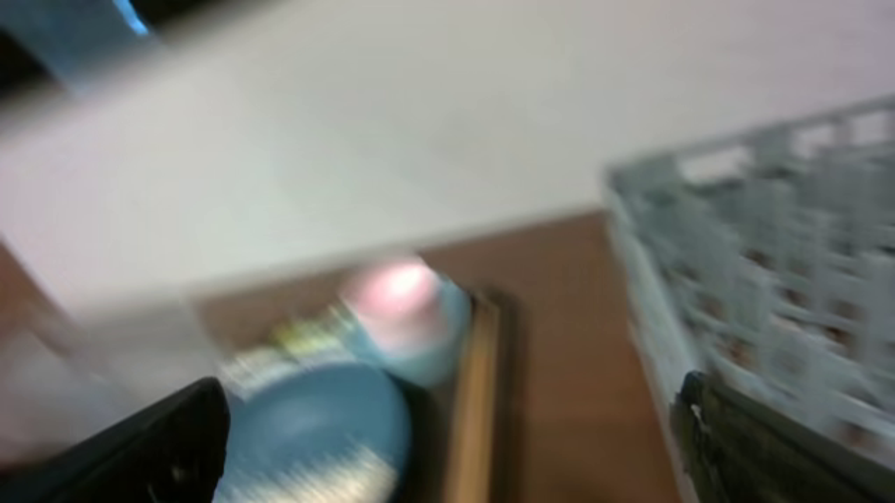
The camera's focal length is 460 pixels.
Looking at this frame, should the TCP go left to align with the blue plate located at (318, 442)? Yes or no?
yes
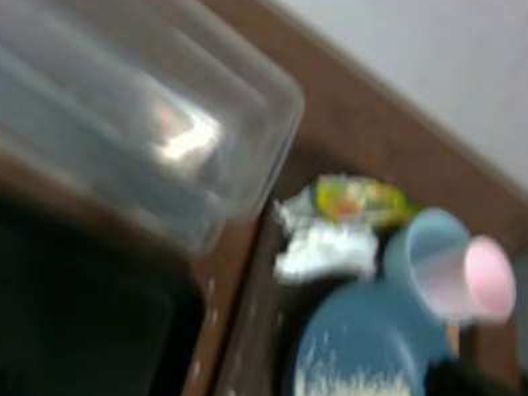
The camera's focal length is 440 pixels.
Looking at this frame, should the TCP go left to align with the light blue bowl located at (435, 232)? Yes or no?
no
